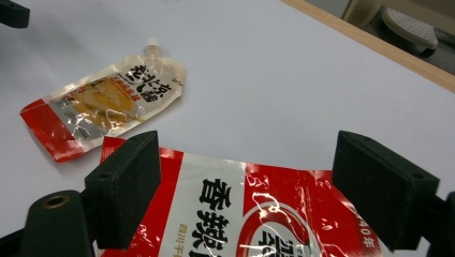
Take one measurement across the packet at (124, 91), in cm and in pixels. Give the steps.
Actual size ≈ 15.8 cm
Edge pixels: (39, 139), (177, 63)
Size in pixels = √((177 - 39)² + (139 - 63)²) = 158 px
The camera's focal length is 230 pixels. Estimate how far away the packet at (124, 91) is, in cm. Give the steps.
Distance from the camera = focal length × actual size / size in pixels = 230 × 15.8 / 158 = 23.0 cm
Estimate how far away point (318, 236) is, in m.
0.179
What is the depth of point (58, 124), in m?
0.202
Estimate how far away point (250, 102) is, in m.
0.265
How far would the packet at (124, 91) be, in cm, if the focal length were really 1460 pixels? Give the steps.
Distance from the camera = focal length × actual size / size in pixels = 1460 × 15.8 / 158 = 146.0 cm
